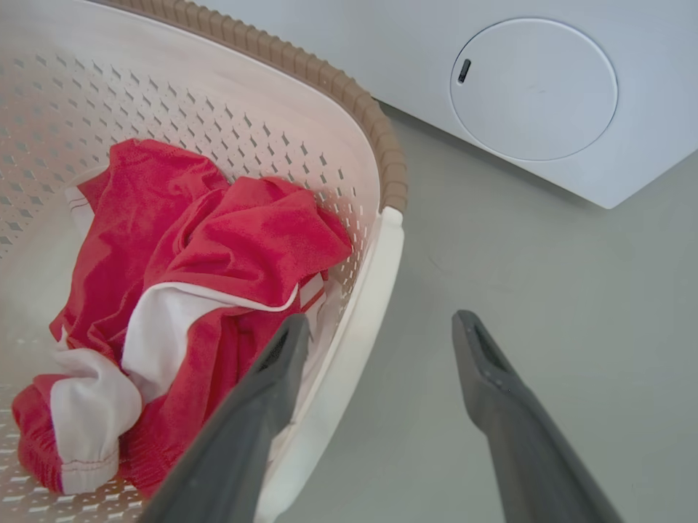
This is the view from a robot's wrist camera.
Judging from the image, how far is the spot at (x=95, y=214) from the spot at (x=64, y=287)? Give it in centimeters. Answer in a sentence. Measured in 3D, the distance from the spot at (x=95, y=214) to the spot at (x=64, y=287) is 7.2 centimeters.
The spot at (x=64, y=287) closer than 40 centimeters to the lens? yes
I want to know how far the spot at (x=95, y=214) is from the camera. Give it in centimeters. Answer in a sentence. In camera coordinates, the spot at (x=95, y=214) has a depth of 27.0 centimeters.
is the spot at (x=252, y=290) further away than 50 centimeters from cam no
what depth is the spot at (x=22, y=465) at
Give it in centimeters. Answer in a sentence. In camera coordinates, the spot at (x=22, y=465) has a depth of 19.0 centimeters.
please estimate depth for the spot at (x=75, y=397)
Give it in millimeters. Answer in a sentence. The camera is separated from the spot at (x=75, y=397) by 167 millimeters.
